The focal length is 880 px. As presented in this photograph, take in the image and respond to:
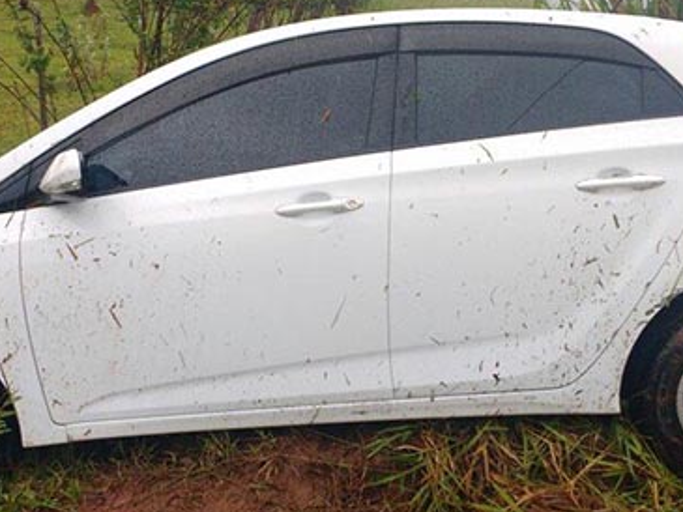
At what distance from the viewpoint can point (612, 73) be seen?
113 inches

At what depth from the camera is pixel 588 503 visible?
2.80 meters

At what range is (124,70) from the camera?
573 cm

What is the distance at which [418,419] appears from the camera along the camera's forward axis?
3008 mm

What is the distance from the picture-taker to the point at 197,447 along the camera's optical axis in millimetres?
3154

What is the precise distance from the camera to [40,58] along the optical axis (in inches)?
191

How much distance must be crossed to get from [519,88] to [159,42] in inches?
121

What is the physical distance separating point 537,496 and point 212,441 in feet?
3.68

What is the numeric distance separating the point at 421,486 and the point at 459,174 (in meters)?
1.03

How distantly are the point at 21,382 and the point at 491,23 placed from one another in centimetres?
198

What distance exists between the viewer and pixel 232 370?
286 cm

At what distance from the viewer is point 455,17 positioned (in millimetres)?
2990

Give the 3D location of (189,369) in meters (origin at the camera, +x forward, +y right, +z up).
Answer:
(2.86, -0.50, -0.37)

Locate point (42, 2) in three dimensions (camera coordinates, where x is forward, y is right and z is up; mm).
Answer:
(5123, -1775, 1504)

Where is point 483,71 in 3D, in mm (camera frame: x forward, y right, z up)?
(2909, 465, 606)

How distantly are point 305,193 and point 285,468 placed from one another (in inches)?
37.8

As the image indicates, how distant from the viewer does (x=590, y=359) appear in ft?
9.32

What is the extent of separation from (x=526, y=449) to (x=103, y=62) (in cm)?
365
